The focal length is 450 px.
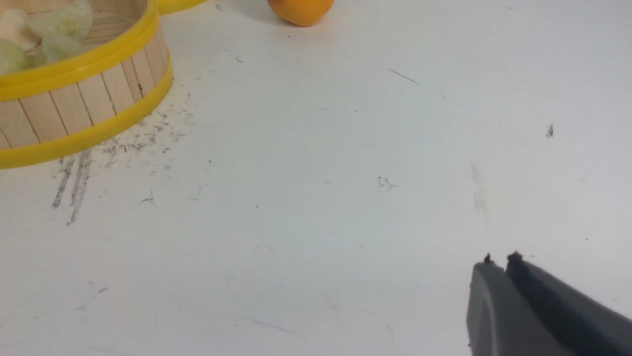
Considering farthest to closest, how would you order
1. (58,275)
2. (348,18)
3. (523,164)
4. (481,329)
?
(348,18) → (523,164) → (58,275) → (481,329)

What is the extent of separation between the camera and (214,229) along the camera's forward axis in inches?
11.13

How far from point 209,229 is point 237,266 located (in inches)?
1.39

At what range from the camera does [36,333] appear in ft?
0.760

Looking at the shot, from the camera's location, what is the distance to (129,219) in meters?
0.289

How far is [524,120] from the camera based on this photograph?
0.367 metres

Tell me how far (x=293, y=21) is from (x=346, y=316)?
1.163 ft

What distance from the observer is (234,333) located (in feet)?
0.763

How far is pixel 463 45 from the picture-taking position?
0.461 meters

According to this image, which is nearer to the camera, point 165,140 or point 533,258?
point 533,258

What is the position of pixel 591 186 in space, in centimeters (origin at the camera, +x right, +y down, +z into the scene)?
(18.4, 0.0, 31.2)

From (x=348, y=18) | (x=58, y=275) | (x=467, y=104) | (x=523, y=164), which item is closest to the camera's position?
(x=58, y=275)

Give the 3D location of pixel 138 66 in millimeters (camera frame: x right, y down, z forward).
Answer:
(-144, -93, 348)

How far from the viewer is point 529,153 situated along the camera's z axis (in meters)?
0.337

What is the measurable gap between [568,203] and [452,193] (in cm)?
7.5

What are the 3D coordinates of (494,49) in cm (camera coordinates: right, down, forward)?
(17.1, -13.8, 45.6)

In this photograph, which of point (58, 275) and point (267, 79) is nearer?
point (58, 275)

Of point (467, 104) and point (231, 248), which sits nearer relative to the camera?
point (231, 248)

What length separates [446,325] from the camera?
236 mm

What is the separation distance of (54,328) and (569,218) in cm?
30.8

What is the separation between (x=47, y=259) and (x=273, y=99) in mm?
209

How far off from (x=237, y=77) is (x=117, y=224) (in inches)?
7.38

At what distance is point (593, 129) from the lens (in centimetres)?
35.8
